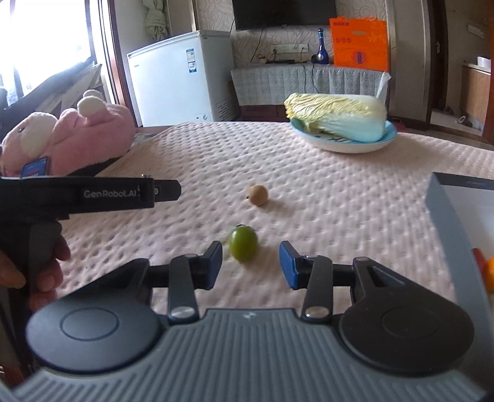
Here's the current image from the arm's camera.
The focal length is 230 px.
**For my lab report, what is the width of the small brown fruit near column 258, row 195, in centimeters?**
About 2.4cm across.

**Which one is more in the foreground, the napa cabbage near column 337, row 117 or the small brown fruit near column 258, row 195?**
The small brown fruit, I think.

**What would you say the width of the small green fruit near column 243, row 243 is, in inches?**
1.1in, roughly.

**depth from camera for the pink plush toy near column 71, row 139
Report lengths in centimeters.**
33.7cm or so.

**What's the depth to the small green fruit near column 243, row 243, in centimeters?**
Around 19.5cm.

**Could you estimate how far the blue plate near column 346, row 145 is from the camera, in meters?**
Approximately 0.321m.

